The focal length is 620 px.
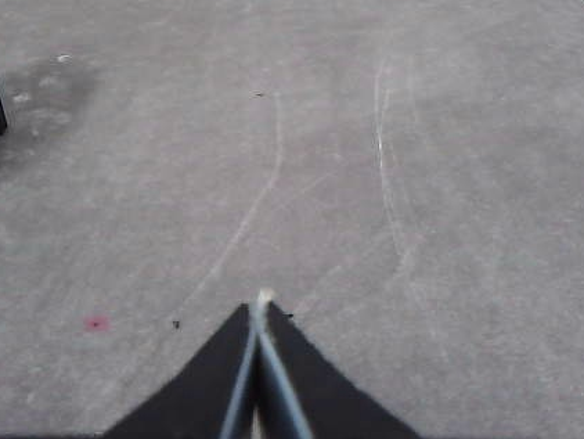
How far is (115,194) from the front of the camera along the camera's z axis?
1.210 ft

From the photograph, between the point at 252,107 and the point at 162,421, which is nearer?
the point at 162,421

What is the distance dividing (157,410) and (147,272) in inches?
9.31

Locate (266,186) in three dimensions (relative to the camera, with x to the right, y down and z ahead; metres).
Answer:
(-0.016, -0.020, 0.381)

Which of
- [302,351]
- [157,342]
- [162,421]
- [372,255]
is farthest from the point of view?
[372,255]

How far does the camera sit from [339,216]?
14.08 inches

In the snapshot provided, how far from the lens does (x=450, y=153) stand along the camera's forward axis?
41.6 centimetres

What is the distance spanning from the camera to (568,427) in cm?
25.1

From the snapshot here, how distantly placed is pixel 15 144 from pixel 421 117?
28.5 centimetres

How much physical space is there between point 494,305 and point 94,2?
55.0 cm

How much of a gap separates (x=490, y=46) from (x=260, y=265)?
1.199 feet

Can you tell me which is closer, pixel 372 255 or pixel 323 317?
pixel 323 317

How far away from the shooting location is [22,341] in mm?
276

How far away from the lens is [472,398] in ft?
0.854

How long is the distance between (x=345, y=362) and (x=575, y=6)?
0.563 meters

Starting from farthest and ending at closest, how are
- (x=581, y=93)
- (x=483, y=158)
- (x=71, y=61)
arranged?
(x=71, y=61), (x=581, y=93), (x=483, y=158)

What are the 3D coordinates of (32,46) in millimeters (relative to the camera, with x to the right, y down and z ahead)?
(-237, -158, 555)

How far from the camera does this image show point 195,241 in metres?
0.336

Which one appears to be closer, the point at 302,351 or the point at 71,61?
the point at 302,351

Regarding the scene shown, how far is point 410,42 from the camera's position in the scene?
1.903 ft

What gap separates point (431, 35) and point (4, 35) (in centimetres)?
40.5

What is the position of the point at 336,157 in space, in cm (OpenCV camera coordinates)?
(3.0, -4.1, 41.0)

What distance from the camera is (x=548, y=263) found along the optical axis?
1.077 feet
